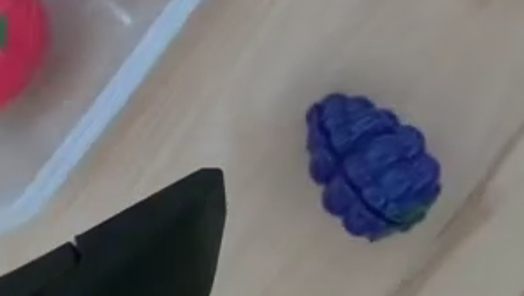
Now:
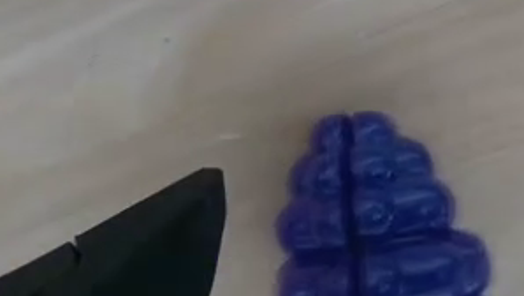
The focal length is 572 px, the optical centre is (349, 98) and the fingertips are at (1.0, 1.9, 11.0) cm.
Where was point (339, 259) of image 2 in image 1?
[335, 170]
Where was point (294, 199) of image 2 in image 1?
[311, 156]
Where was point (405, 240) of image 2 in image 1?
[363, 144]
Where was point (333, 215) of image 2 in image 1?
[325, 152]
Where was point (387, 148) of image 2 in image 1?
[342, 108]
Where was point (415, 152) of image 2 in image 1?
[360, 102]
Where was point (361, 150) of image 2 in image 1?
[327, 116]
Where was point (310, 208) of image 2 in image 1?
[317, 155]
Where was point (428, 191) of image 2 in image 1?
[367, 116]
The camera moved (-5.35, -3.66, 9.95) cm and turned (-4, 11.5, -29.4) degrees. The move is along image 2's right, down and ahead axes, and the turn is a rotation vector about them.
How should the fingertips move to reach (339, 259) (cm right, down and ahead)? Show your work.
Same point in image 1: (335, 170)
Lens distortion: small
Without the rotation = (335, 170) rotated by (4, -11.5, 29.4) degrees = (199, 87)
Disparity in y = 87 − 259 = -172 px
Pixels from centre = 87 − 98 = -11 px
Depth = (focal length × move down − pixels from centre × move ahead) / disparity = (572 × (-3.66) − (-11) × 9.95) / (-172) = (-2093.52 − (-109.45)) / (-172) = -1984.07 / (-172) = 11.5 cm
Right of the camera = (x − centre x) × depth / focal length = (339 − 349) × 11.5 / 572 = -0.2 cm
Down from the camera = (y − centre y) × depth / focal length = (259 − 98) × 11.5 / 572 = 3.2 cm
Offset = (right, down, depth) − fingertips = (-0.2, 3.2, 11.5) − (1.0, 1.9, 11.0) = (-1.2, 1.3, 0.5) cm
Is that point where the fingertips would close? maybe
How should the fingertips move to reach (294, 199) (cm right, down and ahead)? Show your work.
Same point in image 1: (311, 156)
Lens distortion: small
Without the rotation = (311, 156) rotated by (4, -11.5, 29.4) degrees = (183, 62)
Disparity in y = 62 − 199 = -137 px
Pixels from centre = 62 − 98 = -36 px
Depth = (focal length × move down − pixels from centre × move ahead) / disparity = (572 × (-3.66) − (-36) × 9.95) / (-137) = (-2093.52 − (-358.2)) / (-137) = -1735.32 / (-137) = 12.7 cm
Right of the camera = (x − centre x) × depth / focal length = (294 − 349) × 12.7 / 572 = -1.2 cm
Down from the camera = (y − centre y) × depth / focal length = (199 − 98) × 12.7 / 572 = 2.2 cm
Offset = (right, down, depth) − fingertips = (-1.2, 2.2, 12.7) − (1.0, 1.9, 11.0) = (-2.2, 0.3, 1.7) cm
Is that point where the fingertips would close? maybe
